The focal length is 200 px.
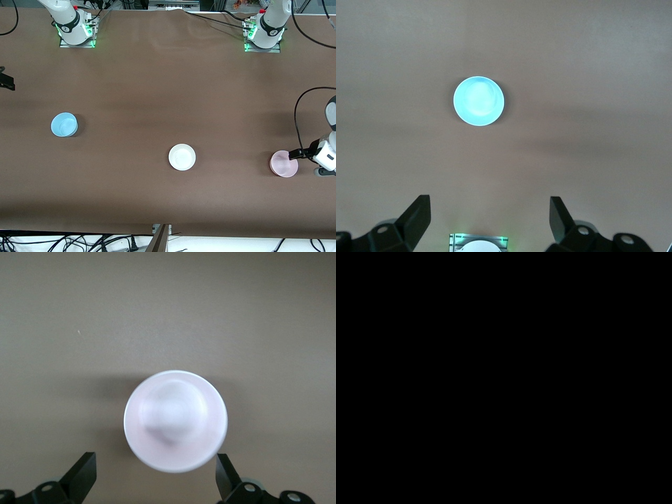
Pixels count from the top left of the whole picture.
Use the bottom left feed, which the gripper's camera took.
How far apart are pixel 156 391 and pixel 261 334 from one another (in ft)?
0.528

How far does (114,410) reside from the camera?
277mm

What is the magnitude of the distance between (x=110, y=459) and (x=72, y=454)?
51 mm

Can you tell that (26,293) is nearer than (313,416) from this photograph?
Yes

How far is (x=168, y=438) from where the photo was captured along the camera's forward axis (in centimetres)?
27.3

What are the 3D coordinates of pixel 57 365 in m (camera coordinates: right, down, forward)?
(-0.147, -0.019, 0.266)

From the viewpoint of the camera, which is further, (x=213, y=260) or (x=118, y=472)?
(x=118, y=472)

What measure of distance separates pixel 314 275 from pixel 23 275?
377 mm

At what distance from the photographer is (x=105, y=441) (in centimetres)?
28.1

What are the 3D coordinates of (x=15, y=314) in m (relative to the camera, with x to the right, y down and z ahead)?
(-0.195, -0.084, 0.255)

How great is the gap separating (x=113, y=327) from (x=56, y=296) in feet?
0.264

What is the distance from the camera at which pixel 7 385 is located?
0.264m

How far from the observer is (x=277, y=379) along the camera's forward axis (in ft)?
0.919

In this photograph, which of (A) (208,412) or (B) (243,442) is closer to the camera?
(A) (208,412)

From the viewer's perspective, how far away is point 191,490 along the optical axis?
0.953 ft

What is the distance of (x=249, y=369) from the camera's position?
27.7 centimetres

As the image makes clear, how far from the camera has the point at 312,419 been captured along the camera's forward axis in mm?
290

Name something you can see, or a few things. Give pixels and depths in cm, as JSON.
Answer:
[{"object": "pink bowl", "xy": [175, 419], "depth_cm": 27.4}]
